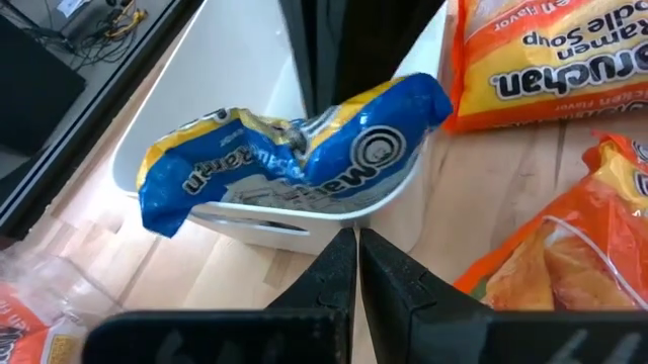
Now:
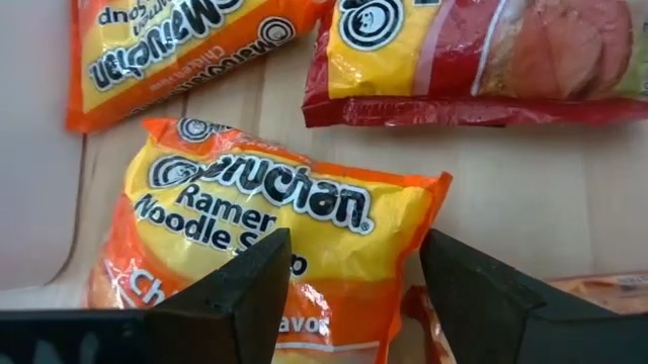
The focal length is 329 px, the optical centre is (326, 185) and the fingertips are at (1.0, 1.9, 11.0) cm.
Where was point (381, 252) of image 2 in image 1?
out of view
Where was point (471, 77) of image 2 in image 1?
out of view
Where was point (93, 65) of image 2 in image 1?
[502, 75]
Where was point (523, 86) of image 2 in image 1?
out of view
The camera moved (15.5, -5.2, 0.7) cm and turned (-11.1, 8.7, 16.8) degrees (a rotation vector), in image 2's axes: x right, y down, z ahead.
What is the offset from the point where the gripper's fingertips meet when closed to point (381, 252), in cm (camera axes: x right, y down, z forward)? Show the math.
Match in image 1: out of view, so can't triangulate
Estimated depth: about 9.8 cm
Right of the camera = (x - centre x) * depth / focal length = (381 - 326) * 9.8 / 329 = 1.6 cm
Down from the camera = (y - centre y) * depth / focal length = (252 - 185) * 9.8 / 329 = 2.0 cm
From the fingertips = (right, down, depth) - fingertips = (1.6, 2.0, 9.8) - (1.0, 1.9, 11.0) = (0.6, 0.1, -1.2) cm
Would the fingertips close on that exact spot? yes
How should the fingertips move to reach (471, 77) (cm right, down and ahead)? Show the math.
Match in image 1: out of view, so can't triangulate
Estimated depth: about 10.8 cm
Right of the camera = (x - centre x) * depth / focal length = (471 - 326) * 10.8 / 329 = 4.8 cm
Down from the camera = (y - centre y) * depth / focal length = (77 - 185) * 10.8 / 329 = -3.5 cm
From the fingertips = (right, down, depth) - fingertips = (4.8, -3.5, 10.8) - (1.0, 1.9, 11.0) = (3.8, -5.4, -0.2) cm
Would the fingertips close on that exact spot? no
